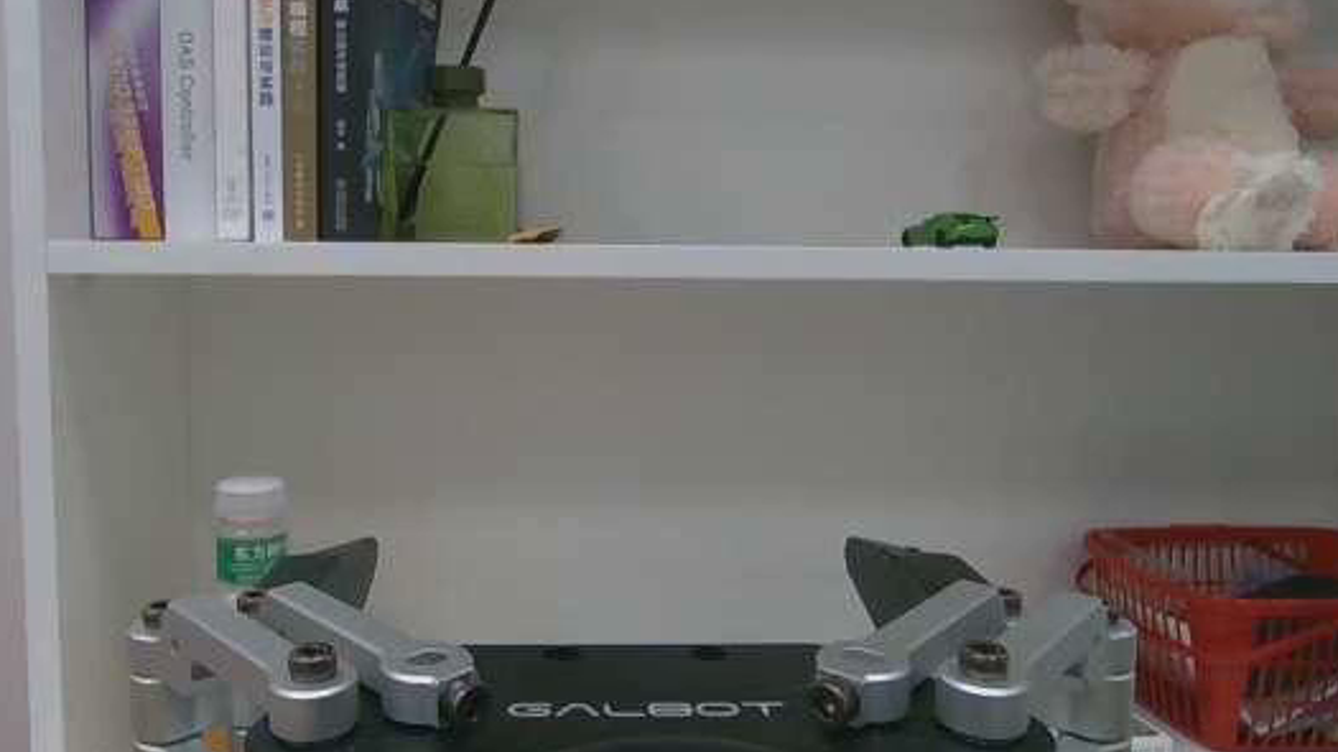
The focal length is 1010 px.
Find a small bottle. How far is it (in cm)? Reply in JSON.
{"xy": [248, 503], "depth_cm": 57.4}
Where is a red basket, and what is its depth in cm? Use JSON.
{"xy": [1252, 676], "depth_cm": 67.2}
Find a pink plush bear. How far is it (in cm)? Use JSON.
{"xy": [1188, 8], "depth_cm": 70.2}
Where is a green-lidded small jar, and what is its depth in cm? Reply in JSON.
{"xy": [452, 146], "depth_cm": 66.1}
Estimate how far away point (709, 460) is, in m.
0.81
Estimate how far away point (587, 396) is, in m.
0.80
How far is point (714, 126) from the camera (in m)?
0.79
